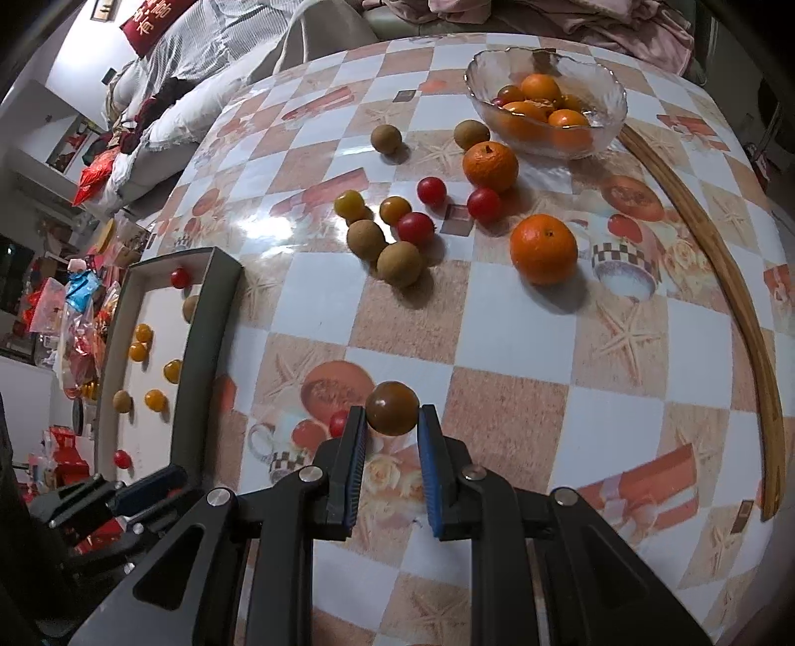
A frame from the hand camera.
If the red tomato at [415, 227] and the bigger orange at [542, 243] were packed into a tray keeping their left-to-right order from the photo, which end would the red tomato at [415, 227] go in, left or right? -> left
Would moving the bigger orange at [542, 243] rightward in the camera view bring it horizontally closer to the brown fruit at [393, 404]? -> no
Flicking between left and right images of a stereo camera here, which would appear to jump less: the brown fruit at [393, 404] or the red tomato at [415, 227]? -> the red tomato
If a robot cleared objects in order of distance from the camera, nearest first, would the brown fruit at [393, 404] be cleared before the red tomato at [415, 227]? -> yes
